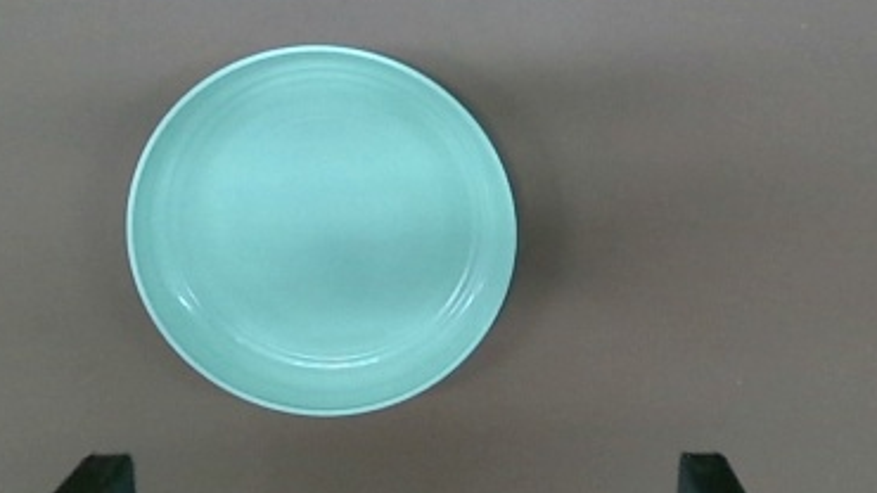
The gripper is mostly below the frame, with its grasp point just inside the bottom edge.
Operator: You're trying to reach the green plate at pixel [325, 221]. Move left or right?
Robot: left
Operator: In the direction the fingers point, how far is the green plate ahead of the jaws, in inches?
Robot: 12.8
